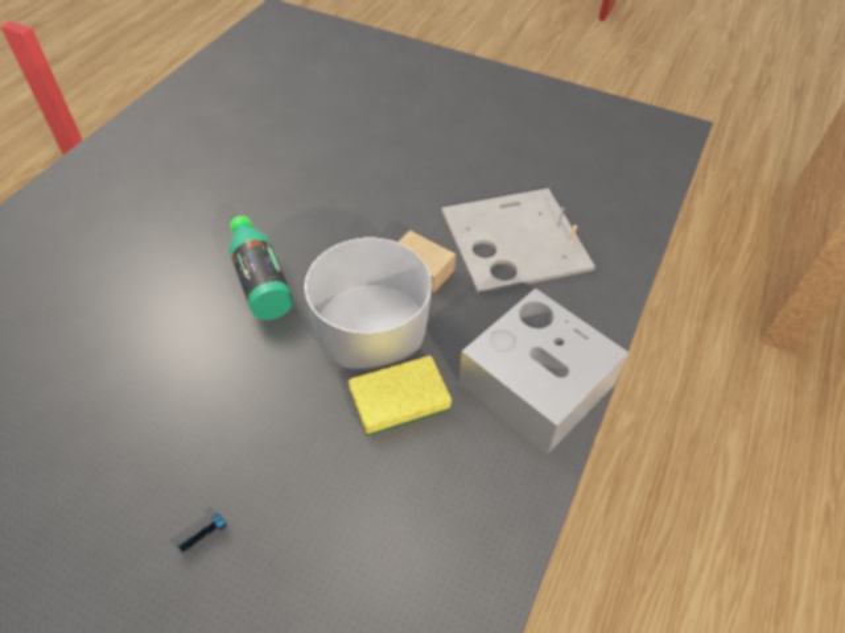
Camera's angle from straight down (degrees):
38
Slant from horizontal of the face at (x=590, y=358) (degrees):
0
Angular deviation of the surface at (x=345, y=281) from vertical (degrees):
5
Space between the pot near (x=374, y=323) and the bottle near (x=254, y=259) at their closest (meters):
0.033
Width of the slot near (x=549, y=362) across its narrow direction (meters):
0.022
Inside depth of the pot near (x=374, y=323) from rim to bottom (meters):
0.092
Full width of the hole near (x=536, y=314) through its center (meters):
0.046
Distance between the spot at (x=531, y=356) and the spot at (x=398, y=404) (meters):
0.181
